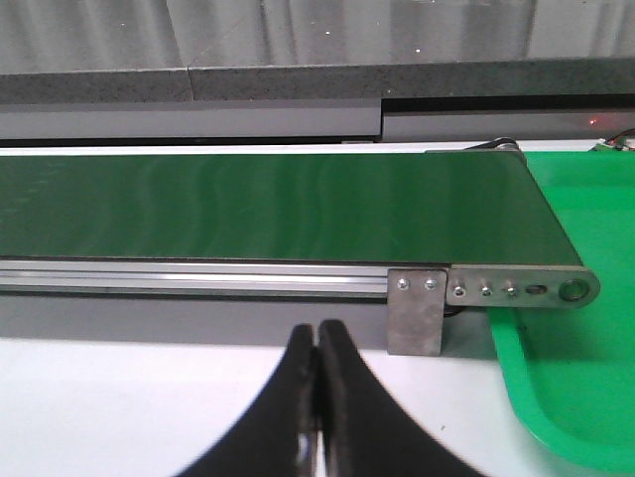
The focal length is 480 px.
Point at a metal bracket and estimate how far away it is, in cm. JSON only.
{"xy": [417, 313], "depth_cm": 29.6}
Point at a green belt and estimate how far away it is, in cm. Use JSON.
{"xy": [259, 204], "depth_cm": 35.2}
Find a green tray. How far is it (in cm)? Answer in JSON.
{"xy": [580, 368], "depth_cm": 29.6}
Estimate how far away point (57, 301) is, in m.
0.388
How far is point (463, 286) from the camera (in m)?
0.280
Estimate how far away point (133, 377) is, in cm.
31.9
